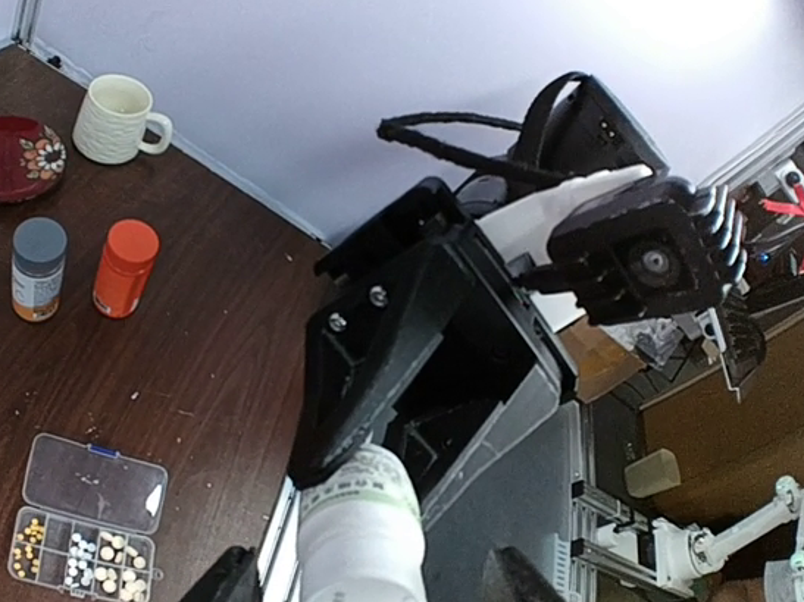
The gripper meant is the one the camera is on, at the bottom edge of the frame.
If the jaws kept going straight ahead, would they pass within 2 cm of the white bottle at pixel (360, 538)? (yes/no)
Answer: Yes.
